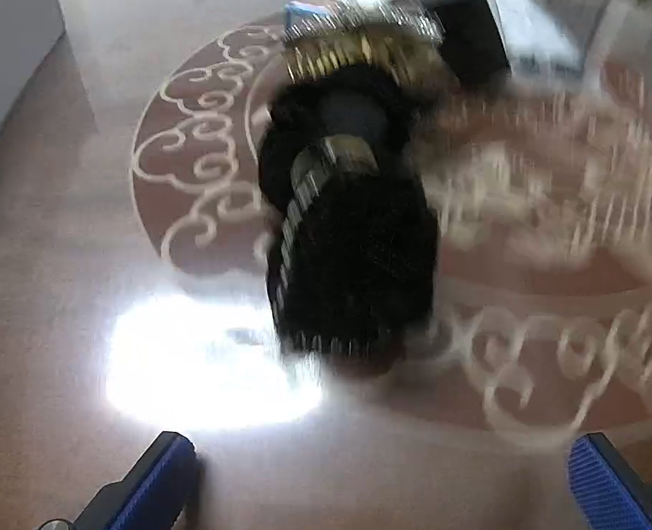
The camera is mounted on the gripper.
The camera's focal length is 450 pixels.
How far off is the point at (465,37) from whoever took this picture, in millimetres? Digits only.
202
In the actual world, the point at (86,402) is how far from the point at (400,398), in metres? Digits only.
0.108
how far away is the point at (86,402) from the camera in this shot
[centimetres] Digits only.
13.4
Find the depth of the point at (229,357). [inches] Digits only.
5.7
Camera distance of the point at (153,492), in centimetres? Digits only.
9.0
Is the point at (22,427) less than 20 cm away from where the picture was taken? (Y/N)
Y.
